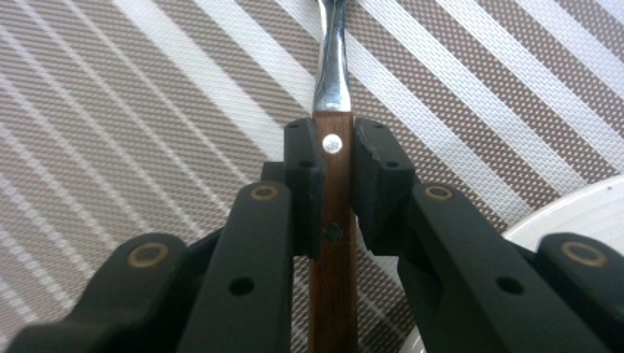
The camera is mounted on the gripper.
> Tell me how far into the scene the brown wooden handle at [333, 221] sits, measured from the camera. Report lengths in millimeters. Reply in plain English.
From the viewpoint of this photo, the brown wooden handle at [333, 221] is 99 millimeters away.
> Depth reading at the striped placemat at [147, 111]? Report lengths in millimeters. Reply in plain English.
The z-distance from the camera to the striped placemat at [147, 111] is 118 millimeters.
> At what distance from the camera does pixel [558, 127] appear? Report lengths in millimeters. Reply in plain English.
The depth of pixel [558, 127] is 121 millimeters.
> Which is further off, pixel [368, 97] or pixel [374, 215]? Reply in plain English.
Seen from the camera, of pixel [368, 97] and pixel [374, 215] the further one is pixel [368, 97].
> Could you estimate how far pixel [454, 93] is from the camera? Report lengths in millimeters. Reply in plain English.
The photo places pixel [454, 93] at a depth of 121 millimeters.
